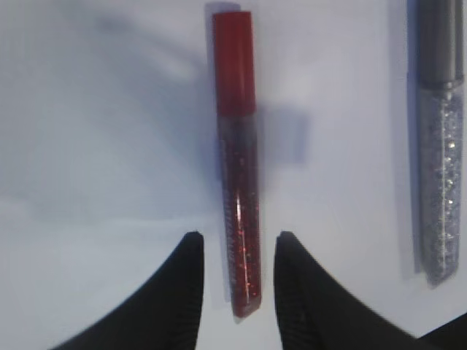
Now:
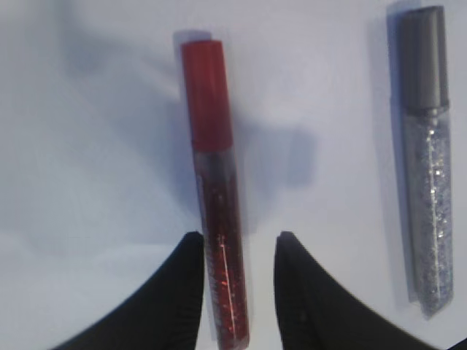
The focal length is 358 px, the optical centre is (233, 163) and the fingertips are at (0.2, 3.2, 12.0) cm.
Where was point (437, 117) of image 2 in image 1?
[452, 90]
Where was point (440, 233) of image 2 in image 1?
[448, 204]
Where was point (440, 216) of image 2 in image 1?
[449, 187]
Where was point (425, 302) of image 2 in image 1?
[430, 272]
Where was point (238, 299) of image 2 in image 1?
[253, 259]
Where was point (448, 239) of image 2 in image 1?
[456, 210]
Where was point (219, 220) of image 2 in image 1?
[238, 183]
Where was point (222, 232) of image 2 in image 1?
[241, 195]
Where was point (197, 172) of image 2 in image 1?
[220, 137]
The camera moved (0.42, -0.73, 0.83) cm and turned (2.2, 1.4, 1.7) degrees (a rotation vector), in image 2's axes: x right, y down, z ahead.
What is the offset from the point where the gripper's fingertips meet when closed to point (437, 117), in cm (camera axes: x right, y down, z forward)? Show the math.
Same point in image 1: (452, 90)
Lens distortion: small
With the camera's turn undone = (452, 90) rotated by (-2.2, -1.4, -1.7) degrees = (437, 99)
Shift in y = 99 − 117 = -18 px
Pixels from centre = 99 − 163 = -64 px
Depth = (focal length × move down − pixels from centre × move ahead) / shift = (358 × (-0.73) − (-64) × 0.83) / (-18) = (-261.34 − (-53.12)) / (-18) = -208.22 / (-18) = 11.6 cm
Right of the camera = (x − centre x) × depth / focal length = (437 − 233) × 11.6 / 358 = 6.6 cm
Down from the camera = (y − centre y) × depth / focal length = (117 − 163) × 11.6 / 358 = -1.5 cm
Offset = (right, down, depth) − fingertips = (6.6, -1.5, 11.6) − (0.2, 3.2, 12.0) = (6.4, -4.7, -0.4) cm
Between the fingers? no
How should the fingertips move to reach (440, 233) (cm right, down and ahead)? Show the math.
Same point in image 1: (448, 204)
Lens distortion: small
With the camera's turn undone = (448, 204) rotated by (-2.2, -1.4, -1.7) degrees = (439, 211)
Shift in y = 211 − 233 = -22 px
Pixels from centre = 211 − 163 = 48 px
Depth = (focal length × move down − pixels from centre × move ahead) / shift = (358 × (-0.73) − 48 × 0.83) / (-22) = (-261.34 − 39.84) / (-22) = -301.18 / (-22) = 13.7 cm
Right of the camera = (x − centre x) × depth / focal length = (440 − 233) × 13.7 / 358 = 7.9 cm
Down from the camera = (y − centre y) × depth / focal length = (233 − 163) × 13.7 / 358 = 2.7 cm
Offset = (right, down, depth) − fingertips = (7.9, 2.7, 13.7) − (0.2, 3.2, 12.0) = (7.7, -0.5, 1.7) cm
Between the fingers? no
